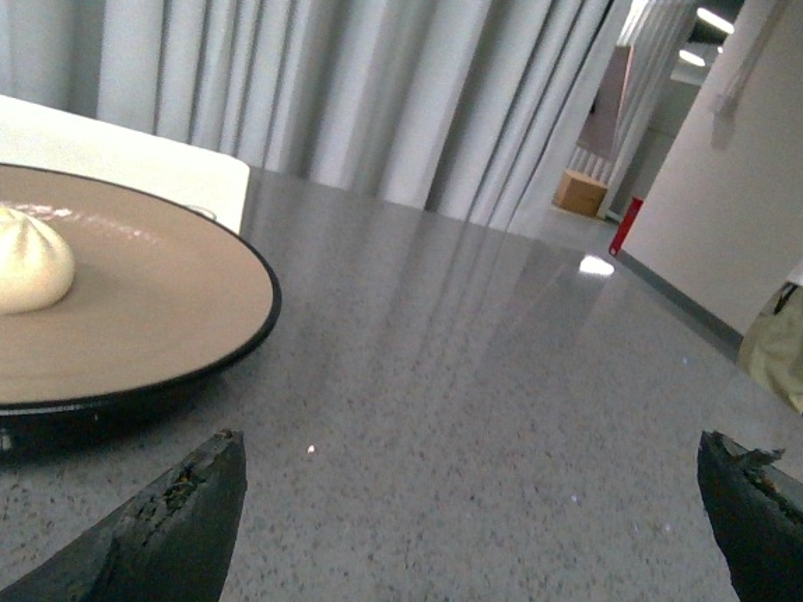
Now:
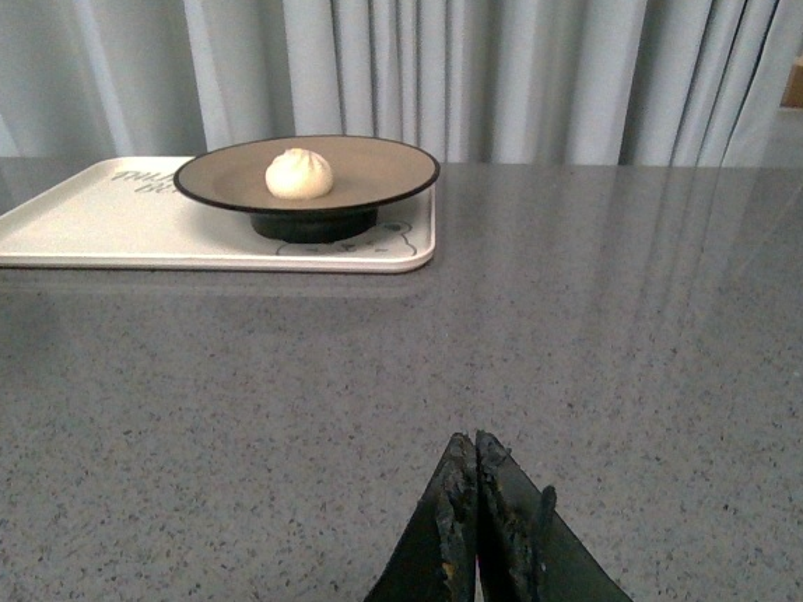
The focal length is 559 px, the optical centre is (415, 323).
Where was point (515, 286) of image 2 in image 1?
[313, 290]
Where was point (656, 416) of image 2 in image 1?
[425, 419]
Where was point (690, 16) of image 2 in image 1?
[499, 97]
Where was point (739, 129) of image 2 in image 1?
[523, 203]
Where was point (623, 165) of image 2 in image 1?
[427, 211]
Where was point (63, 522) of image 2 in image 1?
out of view
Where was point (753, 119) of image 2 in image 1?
[535, 197]
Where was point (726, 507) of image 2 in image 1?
[472, 498]
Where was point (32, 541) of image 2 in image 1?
out of view
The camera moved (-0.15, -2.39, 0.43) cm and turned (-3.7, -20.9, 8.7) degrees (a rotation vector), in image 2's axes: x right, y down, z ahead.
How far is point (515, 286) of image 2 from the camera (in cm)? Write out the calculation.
Same point in image 1: (313, 290)
Lens distortion: small
Without the rotation = (313, 290) rotated by (3.7, 20.9, -8.7) degrees = (512, 254)
Disparity in y = 254 - 286 = -32 px
Pixels from centre = 254 - 323 = -69 px
Depth = (focal length * move down - pixels from centre * move ahead) / disparity = (559 * (-2.39) - (-69) * 0.43) / (-32) = (-1336.01 - (-29.67)) / (-32) = -1306.34 / (-32) = 40.8 cm
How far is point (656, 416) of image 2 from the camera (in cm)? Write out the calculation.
Same point in image 1: (425, 419)
Lens distortion: small
Without the rotation = (425, 419) rotated by (3.7, 20.9, -8.7) degrees = (651, 369)
Disparity in y = 369 - 416 = -47 px
Pixels from centre = 369 - 323 = 46 px
Depth = (focal length * move down - pixels from centre * move ahead) / disparity = (559 * (-2.39) - 46 * 0.43) / (-47) = (-1336.01 - 19.78) / (-47) = -1355.79 / (-47) = 28.8 cm
